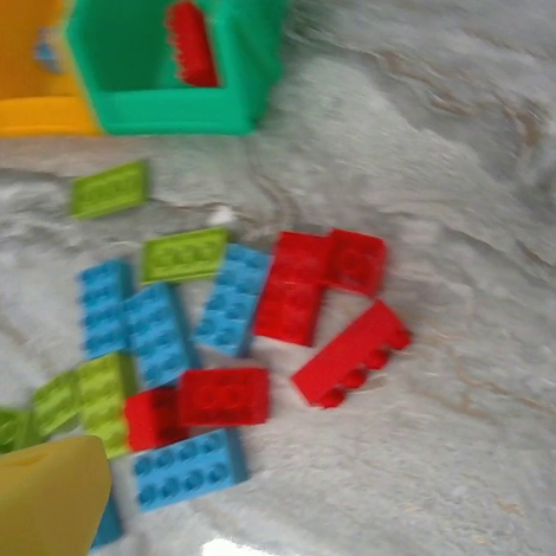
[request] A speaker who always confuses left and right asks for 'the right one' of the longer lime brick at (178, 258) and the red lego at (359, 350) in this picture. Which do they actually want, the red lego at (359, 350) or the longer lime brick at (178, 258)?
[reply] the longer lime brick
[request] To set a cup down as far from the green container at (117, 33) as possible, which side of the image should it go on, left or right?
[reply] right
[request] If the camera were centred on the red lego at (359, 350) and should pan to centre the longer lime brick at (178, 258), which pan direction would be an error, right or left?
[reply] right
